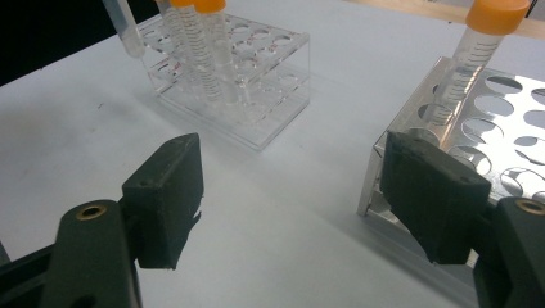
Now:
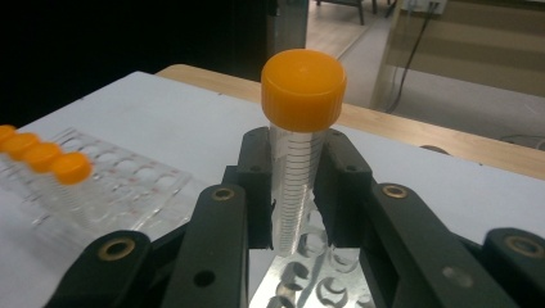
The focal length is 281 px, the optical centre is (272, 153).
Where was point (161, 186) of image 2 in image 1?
[278, 45]
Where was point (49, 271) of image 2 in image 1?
[173, 125]
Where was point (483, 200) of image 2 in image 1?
out of view
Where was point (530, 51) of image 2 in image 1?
out of view
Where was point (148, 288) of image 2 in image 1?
on the gripper
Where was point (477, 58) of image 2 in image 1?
out of view
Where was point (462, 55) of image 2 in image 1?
out of view
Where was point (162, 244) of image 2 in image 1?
on the gripper
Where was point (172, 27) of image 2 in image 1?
out of view
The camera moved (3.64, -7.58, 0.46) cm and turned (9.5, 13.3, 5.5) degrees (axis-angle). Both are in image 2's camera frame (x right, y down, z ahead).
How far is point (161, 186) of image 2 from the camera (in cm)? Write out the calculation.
In image 1: (278, 45)
Lens distortion: small
With the camera's turn undone = (278, 45) rotated by (-9.5, -13.3, -5.5) degrees = (205, 97)
Shift in y = 97 − 186 = -89 px
Pixels from centre = 97 − 153 = -56 px
Depth = (focal length × move down − pixels from centre × move ahead) ÷ shift = (281 × (-7.58) − (-56) × 0.46) ÷ (-89) = (-2129.98 − (-25.76)) ÷ (-89) = -2104.22 ÷ (-89) = 23.6 cm
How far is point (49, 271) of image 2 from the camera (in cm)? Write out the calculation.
In image 1: (173, 125)
Lens distortion: small
With the camera's turn undone = (173, 125) rotated by (-9.5, -13.3, -5.5) degrees = (91, 186)
Shift in y = 186 − 271 = -85 px
Pixels from centre = 186 − 153 = 33 px
Depth = (focal length × move down − pixels from centre × move ahead) ÷ shift = (281 × (-7.58) − 33 × 0.46) ÷ (-85) = (-2129.98 − 15.18) ÷ (-85) = -2145.16 ÷ (-85) = 25.2 cm
